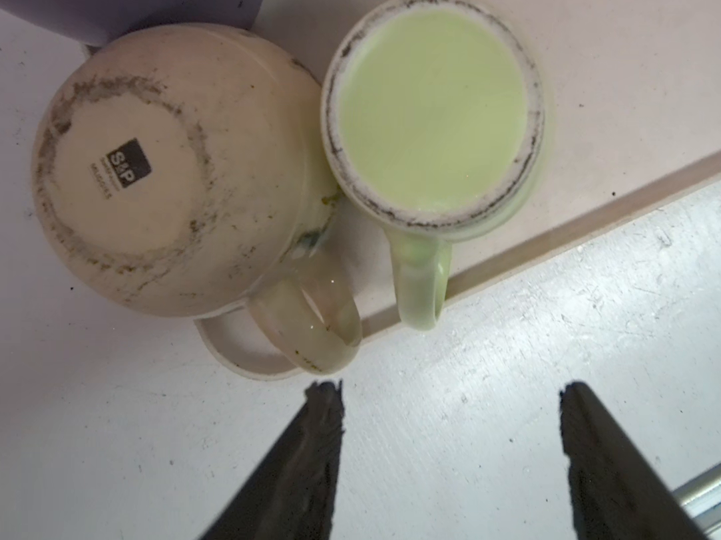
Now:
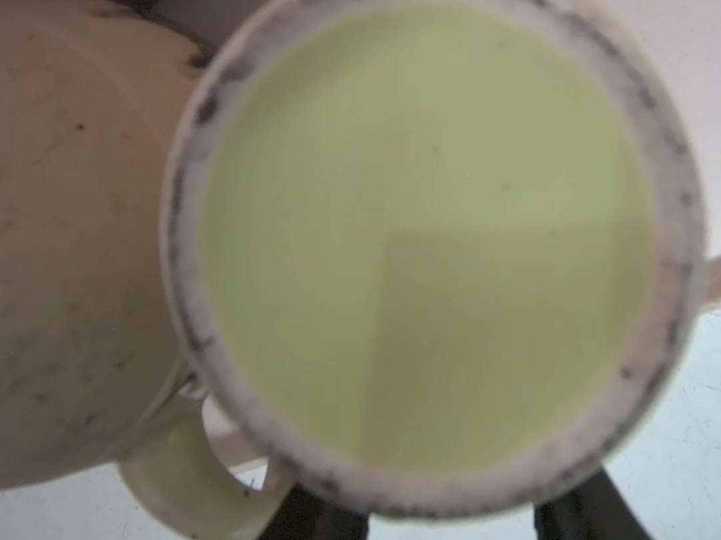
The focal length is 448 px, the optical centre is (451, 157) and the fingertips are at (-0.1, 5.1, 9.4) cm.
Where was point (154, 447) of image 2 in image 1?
[272, 290]
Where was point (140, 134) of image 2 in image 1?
[278, 91]
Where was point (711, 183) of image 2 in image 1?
[623, 139]
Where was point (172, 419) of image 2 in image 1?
[283, 274]
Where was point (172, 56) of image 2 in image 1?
[284, 57]
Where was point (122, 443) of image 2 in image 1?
[261, 277]
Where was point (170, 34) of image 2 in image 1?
[277, 47]
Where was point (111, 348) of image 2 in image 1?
[267, 205]
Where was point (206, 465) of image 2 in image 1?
[303, 303]
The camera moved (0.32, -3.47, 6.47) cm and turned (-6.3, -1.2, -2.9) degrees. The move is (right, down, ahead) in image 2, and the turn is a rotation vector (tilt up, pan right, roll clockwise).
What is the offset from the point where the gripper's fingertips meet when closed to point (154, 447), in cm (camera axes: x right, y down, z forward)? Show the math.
Same point in image 1: (272, 290)
Lens distortion: small
With the camera's turn undone = (272, 290) rotated by (6.3, 1.2, 2.9) degrees = (282, 228)
Shift in y = 228 - 447 = -219 px
Pixels from centre = 228 - 157 = 71 px
Depth = (focal length * move down - pixels from centre * move ahead) / shift = (448 * (-3.47) - 71 * 6.47) / (-219) = (-1554.56 - 459.37) / (-219) = -2013.93 / (-219) = 9.2 cm
Right of the camera ≈ -6.1 cm
Down from the camera ≈ 5.6 cm
From the fingertips = (right, down, depth) - fingertips = (-6.1, 5.6, 9.2) - (-0.1, 5.1, 9.4) = (-6.0, 0.5, -0.2) cm
Is that point where the fingertips would close? no
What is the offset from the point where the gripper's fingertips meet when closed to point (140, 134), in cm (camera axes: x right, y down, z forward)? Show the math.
Same point in image 1: (278, 91)
Lens distortion: small
With the camera's turn undone = (278, 91) rotated by (6.3, 1.2, 2.9) degrees = (290, 32)
Shift in x = 290 - 140 = 150 px
Pixels from centre = 290 - 451 = -161 px
Depth = (focal length * move right - pixels from centre * move ahead) / shift = (448 * 0.32 - (-161) * 6.47) / 150 = (143.36 - (-1041.67)) / 150 = 1185.03 / 150 = 7.9 cm
Right of the camera = (x - centre x) * depth / focal length = (140 - 451) * 7.9 / 448 = -5.5 cm
Down from the camera = (y - centre y) * depth / focal length = (134 - 157) * 7.9 / 448 = -0.4 cm
From the fingertips = (right, down, depth) - fingertips = (-5.5, -0.4, 7.9) - (-0.1, 5.1, 9.4) = (-5.4, -5.5, -1.5) cm
Is that point where the fingertips would close? no
